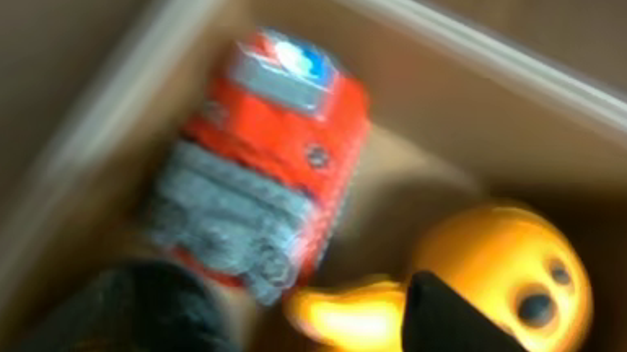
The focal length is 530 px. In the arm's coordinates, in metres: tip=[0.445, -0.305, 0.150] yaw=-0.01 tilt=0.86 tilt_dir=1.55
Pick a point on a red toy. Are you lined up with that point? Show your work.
Red toy: at (253, 183)
Spot straight below the gripper: (251, 323)
Offset right in the image ≈ 0.000 m
Offset up in the image ≈ 0.047 m
Image right, in the arm's axes = (cos(yaw), sin(yaw)) = (cos(-0.01), sin(-0.01)) = (1.000, -0.010)
Image up, in the arm's axes = (-sin(yaw), cos(yaw)) = (0.010, 1.000)
Move = offset right × image right + offset up × image up = 0.000 × (1.000, -0.010) + 0.047 × (0.010, 1.000) = (0.000, 0.047) m
Target = tip + move = (0.445, -0.305) + (0.000, 0.047) = (0.445, -0.258) m
Length of the move = √(0.000² + 0.047²) = 0.047 m
Lined up (within 0.02 m)? 0.047 ≥ 0.02, so no
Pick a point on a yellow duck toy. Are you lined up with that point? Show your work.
Yellow duck toy: at (495, 251)
Spot straight below the gripper: (251, 323)
Offset right in the image ≈ 0.089 m
Offset up in the image ≈ 0.024 m
Image right, in the arm's axes = (cos(yaw), sin(yaw)) = (cos(-0.01), sin(-0.01)) = (1.000, -0.010)
Image up, in the arm's axes = (-sin(yaw), cos(yaw)) = (0.010, 1.000)
Move = offset right × image right + offset up × image up = 0.089 × (1.000, -0.010) + 0.024 × (0.010, 1.000) = (0.089, 0.023) m
Target = tip + move = (0.445, -0.305) + (0.089, 0.023) = (0.534, -0.282) m
Length of the move = √(0.089² + 0.023²) = 0.092 m
Lined up (within 0.02 m)? 0.092 ≥ 0.02, so no
